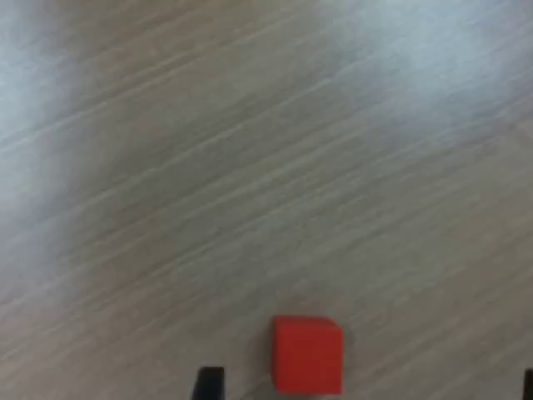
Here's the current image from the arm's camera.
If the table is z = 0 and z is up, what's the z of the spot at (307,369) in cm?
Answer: Approx. 2.5 centimetres
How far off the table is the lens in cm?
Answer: Approx. 22.8 centimetres
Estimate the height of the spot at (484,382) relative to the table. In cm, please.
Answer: Approx. 0.0 centimetres
